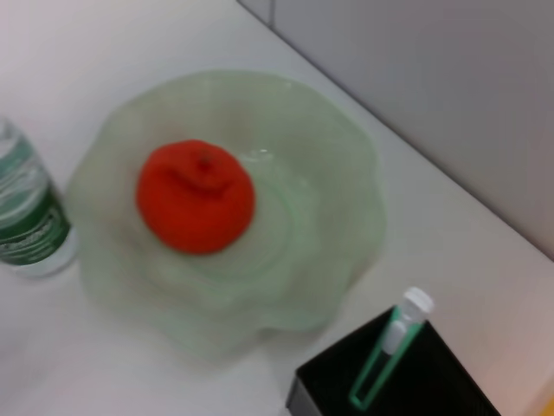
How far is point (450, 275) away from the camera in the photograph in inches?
15.92

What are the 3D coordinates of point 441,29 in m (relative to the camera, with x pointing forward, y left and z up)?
(0.350, -0.105, 0.119)

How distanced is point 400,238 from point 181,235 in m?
0.172

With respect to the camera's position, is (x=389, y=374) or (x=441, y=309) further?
(x=441, y=309)

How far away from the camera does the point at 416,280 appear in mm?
400

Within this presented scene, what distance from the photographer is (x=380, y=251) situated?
41.0 centimetres

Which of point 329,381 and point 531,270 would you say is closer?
point 329,381

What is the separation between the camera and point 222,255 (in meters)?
0.394

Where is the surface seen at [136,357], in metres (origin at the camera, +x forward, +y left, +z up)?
(0.358, 0.099, -0.100)

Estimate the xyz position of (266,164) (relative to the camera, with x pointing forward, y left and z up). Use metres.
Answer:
(0.433, 0.014, 0.037)

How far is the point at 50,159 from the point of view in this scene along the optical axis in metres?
0.433

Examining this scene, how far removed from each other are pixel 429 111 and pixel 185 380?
0.876 ft

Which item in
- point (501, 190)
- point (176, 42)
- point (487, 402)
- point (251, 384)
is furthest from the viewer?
point (176, 42)

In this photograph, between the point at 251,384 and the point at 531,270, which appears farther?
the point at 531,270

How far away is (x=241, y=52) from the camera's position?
1.639 ft

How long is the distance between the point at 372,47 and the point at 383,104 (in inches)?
2.17

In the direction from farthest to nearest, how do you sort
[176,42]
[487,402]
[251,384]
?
[176,42] > [251,384] > [487,402]

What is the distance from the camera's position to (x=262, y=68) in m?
0.491

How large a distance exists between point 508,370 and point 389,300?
3.67 inches

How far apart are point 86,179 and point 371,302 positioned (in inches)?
8.71

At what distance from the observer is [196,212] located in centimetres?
36.0

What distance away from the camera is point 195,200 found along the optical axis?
0.359 m

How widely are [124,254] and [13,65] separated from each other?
238mm
